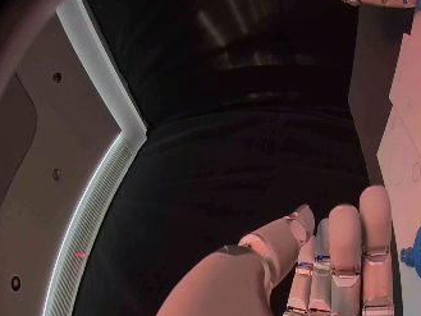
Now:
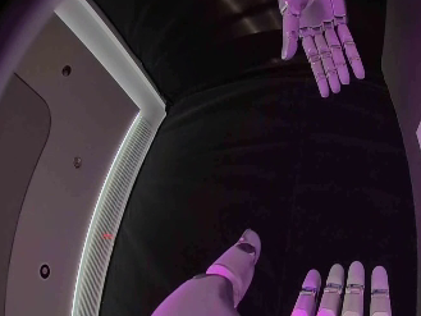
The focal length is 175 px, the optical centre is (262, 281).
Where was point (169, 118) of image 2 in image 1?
[149, 143]
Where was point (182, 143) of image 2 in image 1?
[159, 169]
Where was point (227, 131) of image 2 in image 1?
[203, 159]
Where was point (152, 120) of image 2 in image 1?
[133, 143]
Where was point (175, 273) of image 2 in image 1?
[147, 296]
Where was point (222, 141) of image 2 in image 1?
[197, 169]
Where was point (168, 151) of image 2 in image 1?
[145, 175]
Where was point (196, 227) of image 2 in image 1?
[169, 251]
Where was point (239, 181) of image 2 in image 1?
[213, 207]
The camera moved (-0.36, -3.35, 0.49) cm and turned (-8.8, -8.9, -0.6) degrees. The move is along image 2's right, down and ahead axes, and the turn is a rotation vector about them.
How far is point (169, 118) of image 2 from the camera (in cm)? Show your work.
Same point in image 1: (149, 143)
Lens distortion: too large to triangulate
Depth by eye ~ 114.4 cm
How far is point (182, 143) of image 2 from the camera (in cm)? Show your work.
Same point in image 1: (159, 169)
Lens distortion: too large to triangulate
Depth by eye ~ 100.3 cm
